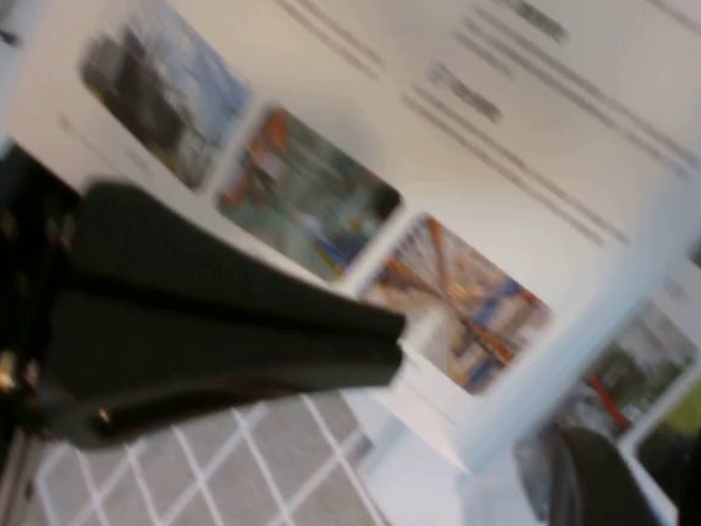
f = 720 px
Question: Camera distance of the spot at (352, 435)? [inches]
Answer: 12.2 in

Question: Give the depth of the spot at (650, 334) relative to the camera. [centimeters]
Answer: 21.6 cm

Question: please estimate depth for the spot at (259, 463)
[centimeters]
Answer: 34.4 cm

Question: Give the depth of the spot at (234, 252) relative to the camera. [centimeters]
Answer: 15.0 cm

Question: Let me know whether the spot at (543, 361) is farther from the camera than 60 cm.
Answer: No

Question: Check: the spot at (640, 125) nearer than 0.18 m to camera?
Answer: No

